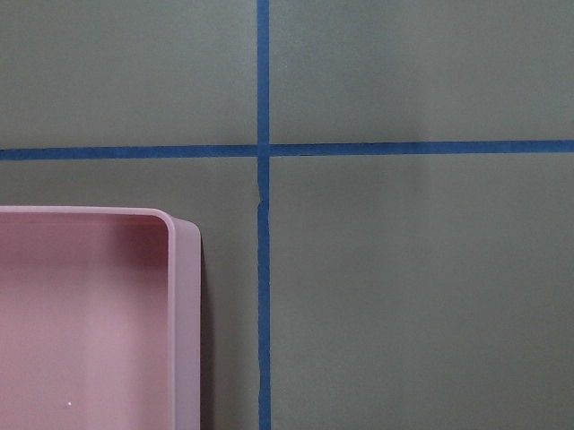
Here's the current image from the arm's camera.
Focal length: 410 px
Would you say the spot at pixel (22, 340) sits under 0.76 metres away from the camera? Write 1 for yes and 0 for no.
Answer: 1
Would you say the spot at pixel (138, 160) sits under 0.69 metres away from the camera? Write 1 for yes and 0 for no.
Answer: 1
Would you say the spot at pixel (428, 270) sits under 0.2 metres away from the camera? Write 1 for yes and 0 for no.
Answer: 0
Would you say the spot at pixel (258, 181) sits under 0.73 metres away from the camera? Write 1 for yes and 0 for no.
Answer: 1
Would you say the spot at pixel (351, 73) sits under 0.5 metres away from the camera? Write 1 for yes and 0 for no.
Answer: 1
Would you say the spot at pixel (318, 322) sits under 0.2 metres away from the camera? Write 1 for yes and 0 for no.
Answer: 0
